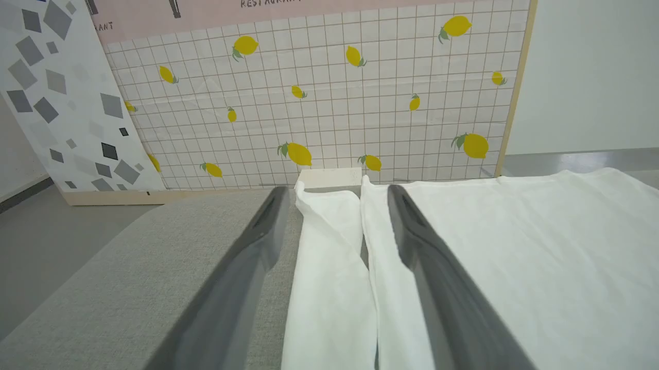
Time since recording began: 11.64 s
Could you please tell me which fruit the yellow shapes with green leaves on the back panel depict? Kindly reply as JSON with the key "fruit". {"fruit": "lemon"}
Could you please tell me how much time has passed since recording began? 11.64 seconds have passed since recording began.
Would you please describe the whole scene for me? Two dark gripper fingers reach in from the bottom of the view, over white cloth lying on a grey surface. Behind them stands a panel with a grid pattern and lemons, with a pink band along its top. To the left is a white panel patterned with grey and dark squares.
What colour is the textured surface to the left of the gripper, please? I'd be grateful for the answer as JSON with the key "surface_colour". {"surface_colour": "grey"}
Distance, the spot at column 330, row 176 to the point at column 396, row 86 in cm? About 35.5 cm
